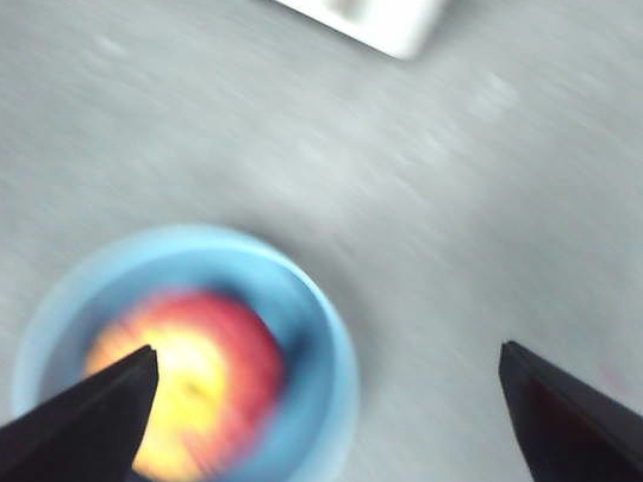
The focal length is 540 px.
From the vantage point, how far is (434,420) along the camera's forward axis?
26.4 cm

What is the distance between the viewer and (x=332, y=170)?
0.288 m

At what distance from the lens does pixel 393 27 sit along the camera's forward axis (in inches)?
10.28

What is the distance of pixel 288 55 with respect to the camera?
0.990 feet

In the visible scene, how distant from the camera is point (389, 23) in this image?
0.259m

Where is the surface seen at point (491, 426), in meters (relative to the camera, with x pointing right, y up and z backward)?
(0.084, -0.092, -0.266)

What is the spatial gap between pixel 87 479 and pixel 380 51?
27.1 centimetres

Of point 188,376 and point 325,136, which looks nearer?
point 188,376

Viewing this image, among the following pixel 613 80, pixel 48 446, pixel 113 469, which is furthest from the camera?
pixel 613 80

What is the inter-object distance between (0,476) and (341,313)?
204 millimetres

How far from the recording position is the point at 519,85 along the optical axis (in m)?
0.312

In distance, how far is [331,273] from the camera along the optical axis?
0.276 metres

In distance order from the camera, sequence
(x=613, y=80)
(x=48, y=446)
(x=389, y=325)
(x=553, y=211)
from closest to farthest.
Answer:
(x=48, y=446) → (x=389, y=325) → (x=553, y=211) → (x=613, y=80)

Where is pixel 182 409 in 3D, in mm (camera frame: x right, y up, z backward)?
(-49, -60, -194)

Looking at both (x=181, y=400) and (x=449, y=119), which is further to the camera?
(x=449, y=119)

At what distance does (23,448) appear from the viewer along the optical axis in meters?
0.081

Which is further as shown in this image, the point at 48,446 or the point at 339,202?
the point at 339,202

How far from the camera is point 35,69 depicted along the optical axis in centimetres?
28.4

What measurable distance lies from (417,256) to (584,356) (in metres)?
0.100

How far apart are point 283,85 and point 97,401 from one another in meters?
0.232

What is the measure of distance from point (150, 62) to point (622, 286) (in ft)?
0.927

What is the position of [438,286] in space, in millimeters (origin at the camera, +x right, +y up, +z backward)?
(61, -24, -280)

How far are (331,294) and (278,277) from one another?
5.2cm
